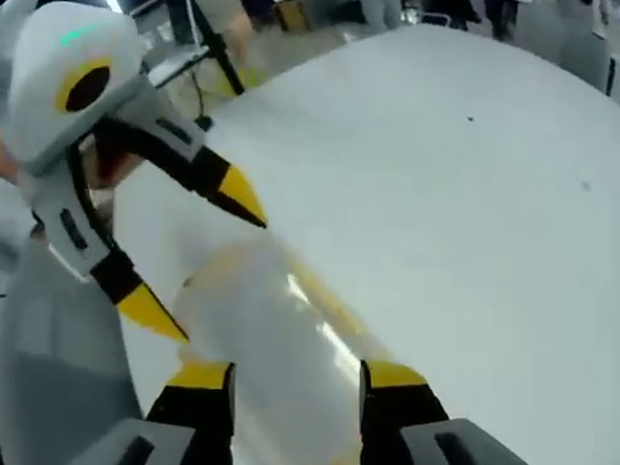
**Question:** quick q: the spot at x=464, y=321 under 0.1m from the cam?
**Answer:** No.

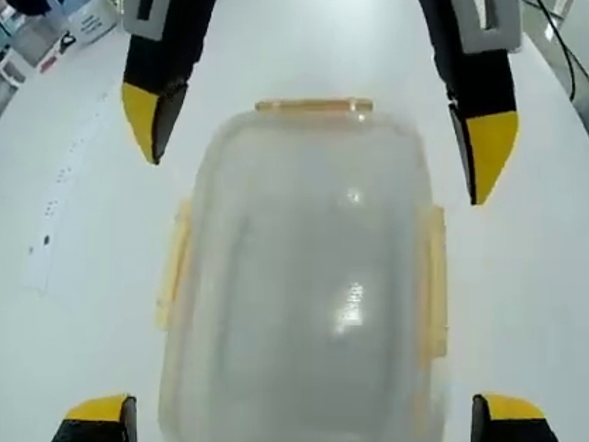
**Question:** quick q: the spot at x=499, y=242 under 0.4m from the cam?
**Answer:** Yes.

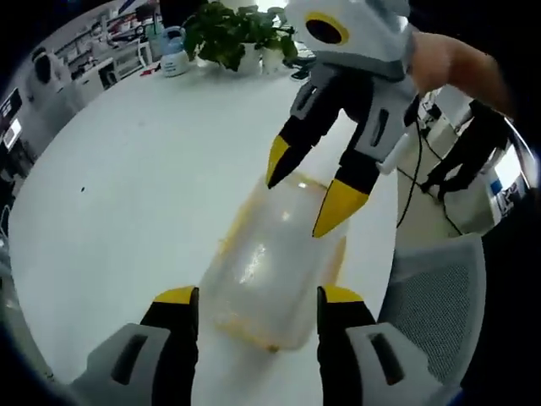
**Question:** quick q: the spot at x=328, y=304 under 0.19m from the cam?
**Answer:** Yes.

